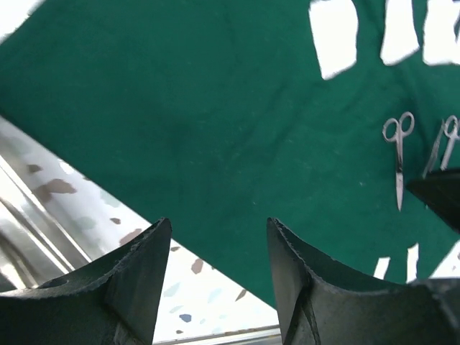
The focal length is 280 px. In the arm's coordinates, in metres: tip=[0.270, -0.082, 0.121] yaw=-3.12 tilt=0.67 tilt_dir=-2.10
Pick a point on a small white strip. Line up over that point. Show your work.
Small white strip: pixel (333, 17)
Going straight down, the gripper lands at: (175, 170)
Gap right in the picture ≈ 0.157 m
Gap up in the picture ≈ 0.136 m
Picture right, in the arm's axes = (cos(yaw), sin(yaw)) = (cos(-3.12), sin(-3.12)) = (-1.000, -0.022)
Picture up, in the arm's axes = (-sin(yaw), cos(yaw)) = (0.022, -1.000)
Move = gap right · picture right + gap up · picture up = 0.157 · (-1.000, -0.022) + 0.136 · (0.022, -1.000) = (-0.154, -0.139) m
Goal = tip + move = (0.270, -0.082) + (-0.154, -0.139) = (0.116, -0.221) m
Length of the move = √((-0.154)² + (-0.139)²) = 0.207 m
Lined up before the move (within 0.02 m)? 0.207 ≥ 0.02, so no
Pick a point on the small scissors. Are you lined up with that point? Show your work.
Small scissors: pixel (399, 134)
Going straight down, the gripper lands at: (175, 170)
Gap right in the picture ≈ 0.280 m
Gap up in the picture ≈ 0.019 m
Picture right, in the arm's axes = (cos(yaw), sin(yaw)) = (cos(-3.12), sin(-3.12)) = (-1.000, -0.022)
Picture up, in the arm's axes = (-sin(yaw), cos(yaw)) = (0.022, -1.000)
Move = gap right · picture right + gap up · picture up = 0.280 · (-1.000, -0.022) + 0.019 · (0.022, -1.000) = (-0.280, -0.025) m
Goal = tip + move = (0.270, -0.082) + (-0.280, -0.025) = (-0.010, -0.107) m
Length of the move = √((-0.280)² + (-0.025)²) = 0.281 m
Lined up (within 0.02 m)? 0.281 ≥ 0.02, so no
